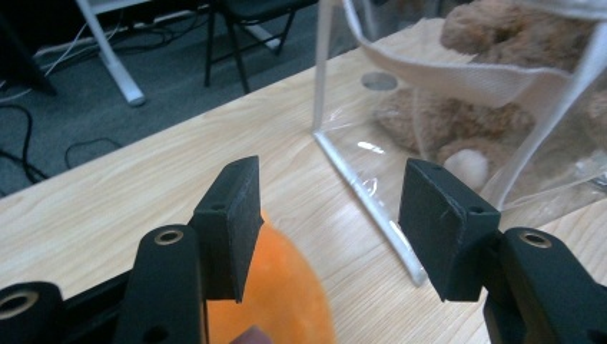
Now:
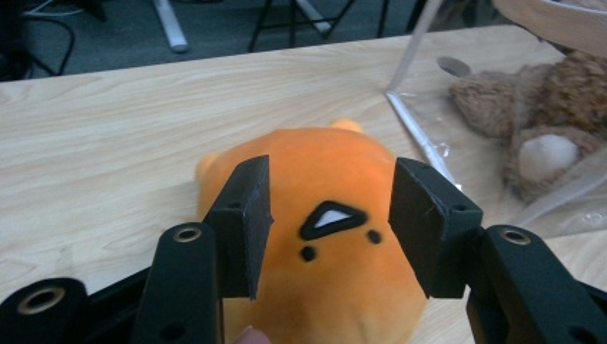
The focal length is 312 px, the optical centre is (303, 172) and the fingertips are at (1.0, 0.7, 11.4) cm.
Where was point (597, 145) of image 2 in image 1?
[503, 157]
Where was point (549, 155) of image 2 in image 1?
[465, 173]
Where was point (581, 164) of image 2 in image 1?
[492, 180]
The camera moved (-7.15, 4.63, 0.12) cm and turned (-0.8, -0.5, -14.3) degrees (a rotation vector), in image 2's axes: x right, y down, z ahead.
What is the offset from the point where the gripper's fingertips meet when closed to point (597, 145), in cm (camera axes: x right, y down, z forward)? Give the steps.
Match in image 1: (503, 157)
Lens distortion: small
Corrected for the turn = (503, 157) rotated by (0.8, 0.5, 14.3) degrees = (505, 203)
Shift in x = 505 − 597 = -92 px
Pixels from centre = 505 − 303 = 202 px
Depth = (focal length × move right − pixels from centre × move ahead) ÷ shift = (312 × (-7.15) − 202 × 0.12) ÷ (-92) = (-2230.8 − 24.24) ÷ (-92) = -2255.04 ÷ (-92) = 24.5 cm
Right of the camera ≈ 23.4 cm
Down from the camera ≈ -2.1 cm
Offset = (right, down, depth) − fingertips = (23.4, -2.1, 24.5) − (1.0, 0.7, 11.4) = (22.4, -2.8, 13.1) cm
Between the fingers? no
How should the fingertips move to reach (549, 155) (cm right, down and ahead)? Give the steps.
Match in image 1: (465, 173)
Lens distortion: small
Corrected for the turn = (465, 173) rotated by (0.8, 0.5, 14.3) degrees = (464, 209)
Shift in x = 464 − 549 = -85 px
Pixels from centre = 464 − 303 = 161 px
Depth = (focal length × move right − pixels from centre × move ahead) ÷ shift = (312 × (-7.15) − 161 × 0.12) ÷ (-85) = (-2230.8 − 19.32) ÷ (-85) = -2250.12 ÷ (-85) = 26.5 cm
Right of the camera ≈ 21.1 cm
Down from the camera ≈ -1.5 cm
Offset = (right, down, depth) − fingertips = (21.1, -1.5, 26.5) − (1.0, 0.7, 11.4) = (20.1, -2.2, 15.1) cm
Between the fingers? no
